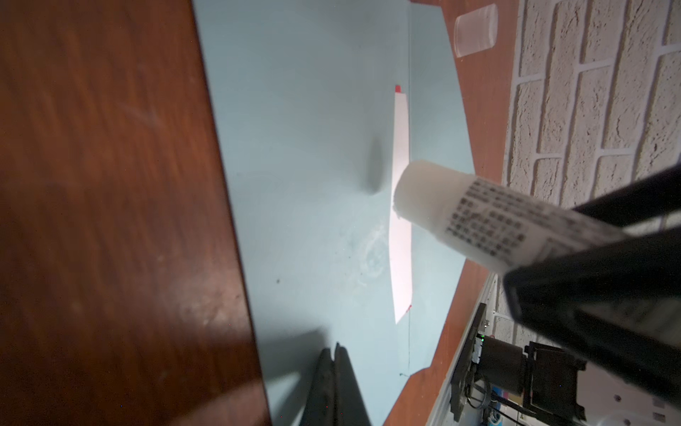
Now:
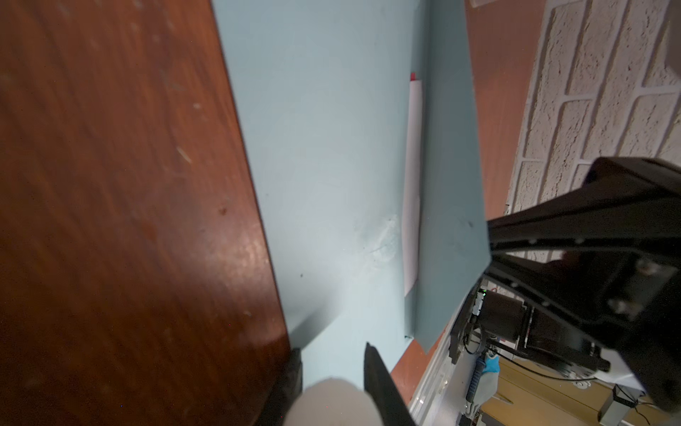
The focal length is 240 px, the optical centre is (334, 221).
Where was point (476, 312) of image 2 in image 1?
[475, 360]
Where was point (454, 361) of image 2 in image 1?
[457, 418]
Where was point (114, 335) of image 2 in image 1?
[102, 249]
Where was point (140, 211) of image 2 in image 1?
[158, 120]
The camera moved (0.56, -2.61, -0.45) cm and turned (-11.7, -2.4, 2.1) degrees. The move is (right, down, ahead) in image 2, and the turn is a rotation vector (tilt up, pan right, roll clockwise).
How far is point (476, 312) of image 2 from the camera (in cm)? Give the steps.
Same point in image 1: (475, 360)
Lens distortion: small, but non-square pixels can throw off triangulation
Depth ≈ 37.8 cm
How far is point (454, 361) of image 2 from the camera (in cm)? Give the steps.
Same point in image 1: (457, 418)
Lens distortion: small, but non-square pixels can throw off triangulation
Depth ≈ 36.1 cm
